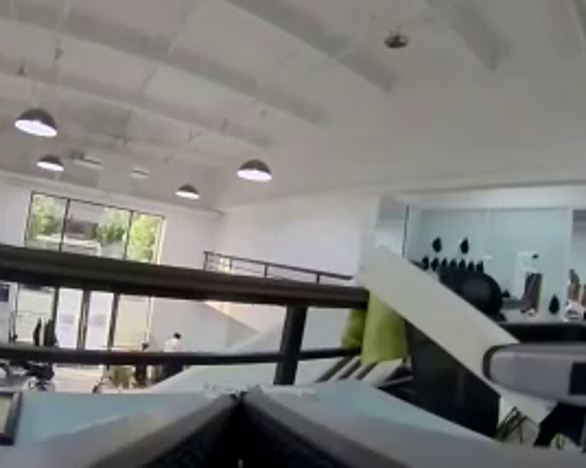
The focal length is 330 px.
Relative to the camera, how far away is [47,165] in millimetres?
4859

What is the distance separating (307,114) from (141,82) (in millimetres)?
2701

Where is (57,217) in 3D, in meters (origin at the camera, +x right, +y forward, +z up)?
(-4.430, 5.248, 0.326)

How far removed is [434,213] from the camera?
584.0cm

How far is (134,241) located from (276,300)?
5.875 meters

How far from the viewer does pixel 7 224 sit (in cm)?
473.0

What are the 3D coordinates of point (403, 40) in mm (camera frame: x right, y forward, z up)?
(920, 2419, 1515)

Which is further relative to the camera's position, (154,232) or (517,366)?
(154,232)

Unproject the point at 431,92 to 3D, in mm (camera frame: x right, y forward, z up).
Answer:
(1985, 4399, 1942)

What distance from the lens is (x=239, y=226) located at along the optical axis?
666.3 cm

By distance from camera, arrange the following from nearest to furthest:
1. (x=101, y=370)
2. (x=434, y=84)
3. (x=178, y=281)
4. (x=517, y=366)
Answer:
(x=517, y=366), (x=178, y=281), (x=434, y=84), (x=101, y=370)

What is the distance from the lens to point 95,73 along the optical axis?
4.114 meters

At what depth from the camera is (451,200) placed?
210.60 inches

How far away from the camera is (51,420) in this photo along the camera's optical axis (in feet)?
1.281

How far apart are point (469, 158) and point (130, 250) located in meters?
5.850

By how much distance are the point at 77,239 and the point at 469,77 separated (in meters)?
6.895

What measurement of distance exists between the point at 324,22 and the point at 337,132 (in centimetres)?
216.4

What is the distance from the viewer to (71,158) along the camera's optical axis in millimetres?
5353

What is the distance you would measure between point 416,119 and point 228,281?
14.784 feet

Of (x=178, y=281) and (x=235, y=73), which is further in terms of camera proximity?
(x=235, y=73)

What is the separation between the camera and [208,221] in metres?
6.592

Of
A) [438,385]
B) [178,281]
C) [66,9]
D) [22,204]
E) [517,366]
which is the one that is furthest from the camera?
[22,204]

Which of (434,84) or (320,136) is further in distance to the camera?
(320,136)
